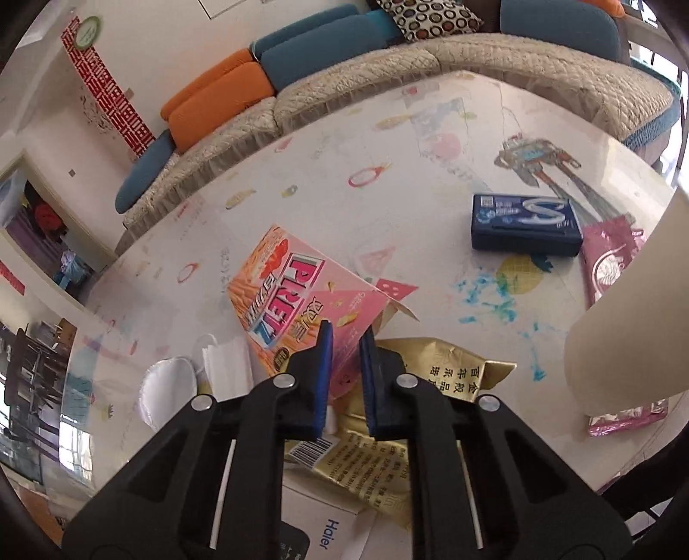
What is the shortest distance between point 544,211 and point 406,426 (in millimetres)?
190

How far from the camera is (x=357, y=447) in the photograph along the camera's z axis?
10.8 centimetres

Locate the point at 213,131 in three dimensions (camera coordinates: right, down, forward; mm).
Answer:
(-791, -819, 1292)

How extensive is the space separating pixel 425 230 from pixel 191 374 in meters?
0.27

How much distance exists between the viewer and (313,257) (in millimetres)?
165

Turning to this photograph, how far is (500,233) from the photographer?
171 mm

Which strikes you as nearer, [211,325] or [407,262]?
[407,262]

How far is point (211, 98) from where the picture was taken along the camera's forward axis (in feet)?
4.12

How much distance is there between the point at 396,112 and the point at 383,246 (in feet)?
1.01

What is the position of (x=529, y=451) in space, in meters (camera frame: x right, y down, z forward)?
(0.048, 0.048, 0.044)

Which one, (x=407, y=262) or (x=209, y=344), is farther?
(x=209, y=344)

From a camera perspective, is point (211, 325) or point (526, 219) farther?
point (211, 325)

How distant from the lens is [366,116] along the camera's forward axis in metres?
0.43

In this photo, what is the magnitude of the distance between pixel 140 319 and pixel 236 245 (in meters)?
0.22

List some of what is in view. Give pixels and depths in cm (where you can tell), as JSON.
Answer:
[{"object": "white Haier box", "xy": [318, 525]}, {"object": "white tissue pack", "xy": [228, 366], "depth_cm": 20.8}, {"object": "silver lid", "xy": [166, 390], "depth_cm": 22.1}, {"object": "sofa", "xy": [387, 73], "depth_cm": 86.7}, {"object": "pink Pretz box", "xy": [297, 301], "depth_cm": 15.7}, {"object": "gold wrapper", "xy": [446, 362], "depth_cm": 11.6}]

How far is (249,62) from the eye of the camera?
1211 mm

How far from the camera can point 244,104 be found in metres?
1.30

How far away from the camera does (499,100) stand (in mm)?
322
